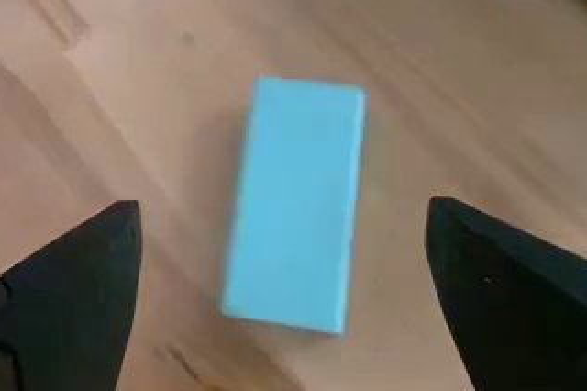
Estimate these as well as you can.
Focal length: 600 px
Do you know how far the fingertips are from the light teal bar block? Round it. 4 centimetres
